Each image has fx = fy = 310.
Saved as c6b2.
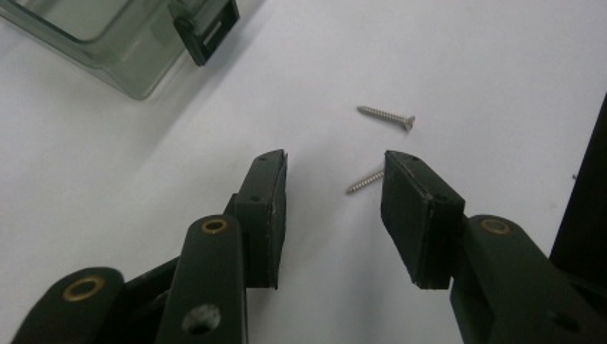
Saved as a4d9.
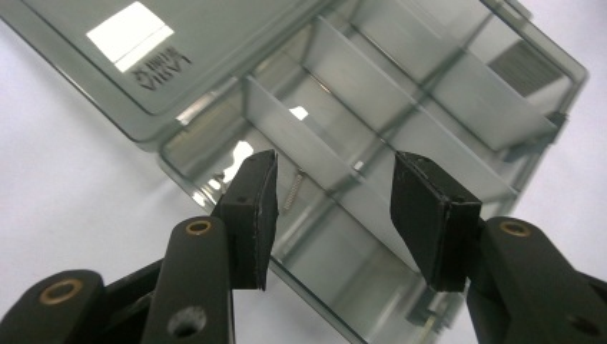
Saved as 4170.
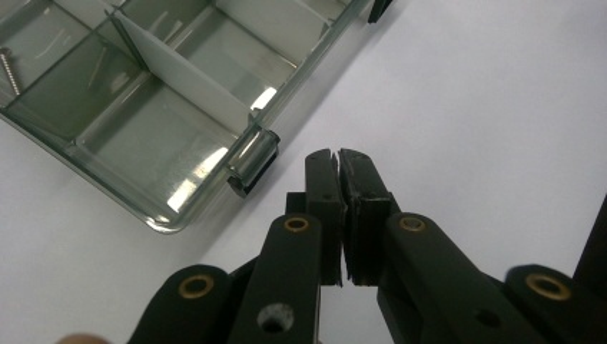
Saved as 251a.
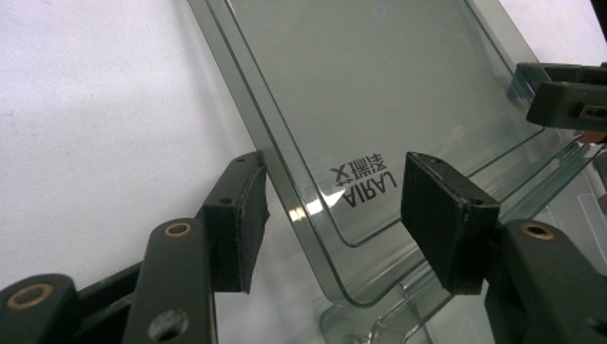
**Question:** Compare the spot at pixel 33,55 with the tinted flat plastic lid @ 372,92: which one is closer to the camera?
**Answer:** the spot at pixel 33,55

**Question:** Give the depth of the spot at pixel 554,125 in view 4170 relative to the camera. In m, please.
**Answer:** roughly 0.188 m

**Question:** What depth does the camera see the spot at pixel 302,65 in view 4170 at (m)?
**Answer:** roughly 0.118 m

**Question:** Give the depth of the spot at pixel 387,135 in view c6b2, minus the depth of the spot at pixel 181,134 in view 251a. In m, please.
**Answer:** 0.035 m

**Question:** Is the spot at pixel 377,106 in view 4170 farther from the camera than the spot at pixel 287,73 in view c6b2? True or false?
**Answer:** true

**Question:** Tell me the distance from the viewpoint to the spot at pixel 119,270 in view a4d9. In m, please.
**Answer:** roughly 0.141 m

